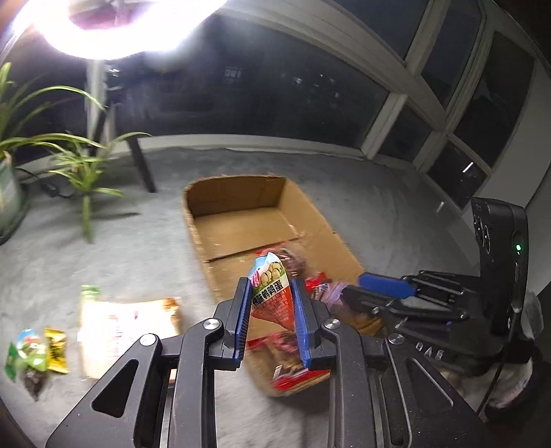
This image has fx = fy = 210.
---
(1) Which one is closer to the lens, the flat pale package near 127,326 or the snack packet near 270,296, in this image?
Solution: the snack packet
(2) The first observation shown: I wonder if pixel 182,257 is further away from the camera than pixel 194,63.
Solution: no
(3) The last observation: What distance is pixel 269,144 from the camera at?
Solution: ~0.533 m
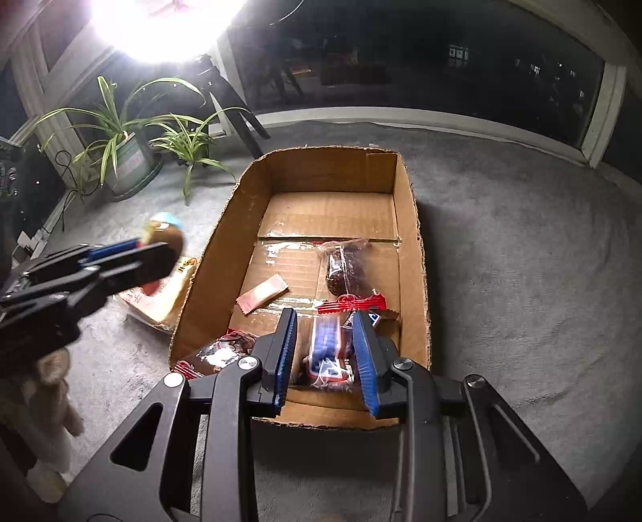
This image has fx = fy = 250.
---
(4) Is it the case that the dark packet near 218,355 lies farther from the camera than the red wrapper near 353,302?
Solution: no
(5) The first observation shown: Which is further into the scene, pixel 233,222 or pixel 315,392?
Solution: pixel 233,222
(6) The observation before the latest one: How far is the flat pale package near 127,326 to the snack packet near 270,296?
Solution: ~0.143 m
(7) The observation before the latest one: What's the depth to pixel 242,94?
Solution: ~0.414 m
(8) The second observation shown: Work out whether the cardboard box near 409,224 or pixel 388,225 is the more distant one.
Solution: pixel 388,225
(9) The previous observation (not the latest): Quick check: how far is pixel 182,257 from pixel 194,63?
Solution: ~0.374 m
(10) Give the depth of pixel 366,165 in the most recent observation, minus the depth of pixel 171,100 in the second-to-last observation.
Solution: -0.082 m
